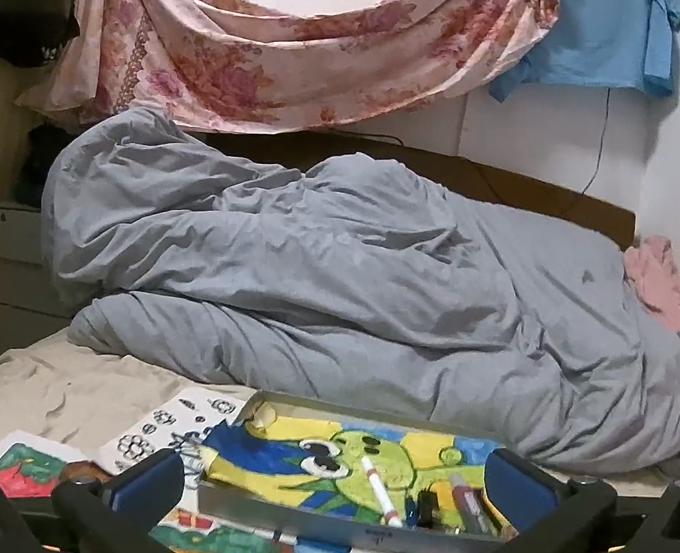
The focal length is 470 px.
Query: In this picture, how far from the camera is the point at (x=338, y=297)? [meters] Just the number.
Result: 0.683
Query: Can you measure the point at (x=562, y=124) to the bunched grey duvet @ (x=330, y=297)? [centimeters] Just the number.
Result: 119.6
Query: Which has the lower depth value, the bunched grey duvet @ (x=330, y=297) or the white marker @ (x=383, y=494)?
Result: white marker
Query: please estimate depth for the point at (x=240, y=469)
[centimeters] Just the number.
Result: 43.4
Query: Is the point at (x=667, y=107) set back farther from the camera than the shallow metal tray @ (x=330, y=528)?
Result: Yes
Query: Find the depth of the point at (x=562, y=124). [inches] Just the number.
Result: 55.3
